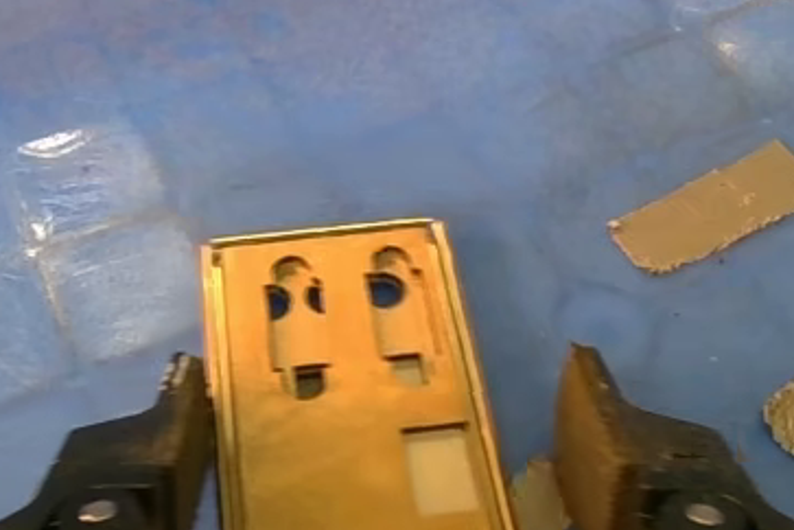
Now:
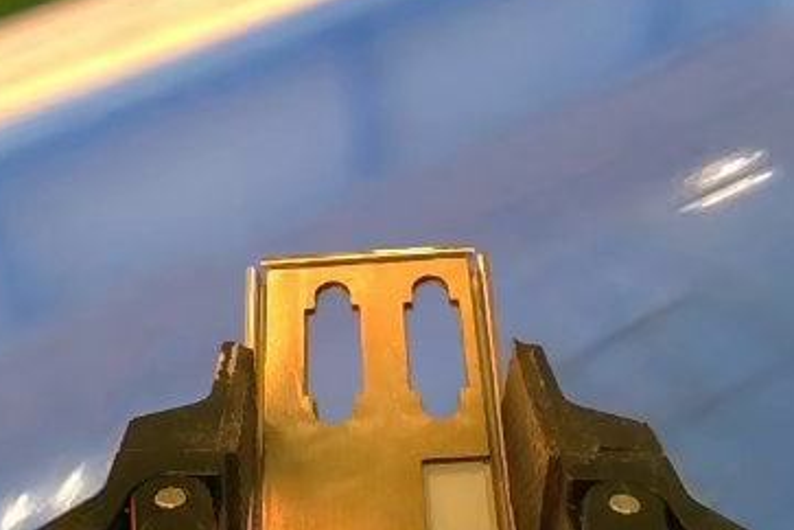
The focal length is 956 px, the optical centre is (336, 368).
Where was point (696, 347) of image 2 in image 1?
out of view
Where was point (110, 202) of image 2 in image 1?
out of view
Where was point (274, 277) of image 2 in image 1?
moved
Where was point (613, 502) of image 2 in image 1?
on the gripper
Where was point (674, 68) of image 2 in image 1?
out of view
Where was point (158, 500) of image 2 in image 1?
on the gripper
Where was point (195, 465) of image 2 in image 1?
on the gripper
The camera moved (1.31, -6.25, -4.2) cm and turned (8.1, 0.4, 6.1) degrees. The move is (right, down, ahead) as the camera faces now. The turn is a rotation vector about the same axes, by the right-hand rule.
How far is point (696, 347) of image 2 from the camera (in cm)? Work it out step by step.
In image 1: out of view, so can't triangulate
Depth by eye ≈ 29.7 cm
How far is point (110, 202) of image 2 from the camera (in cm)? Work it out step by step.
In image 1: out of view, so can't triangulate
Depth by eye ≈ 30.9 cm
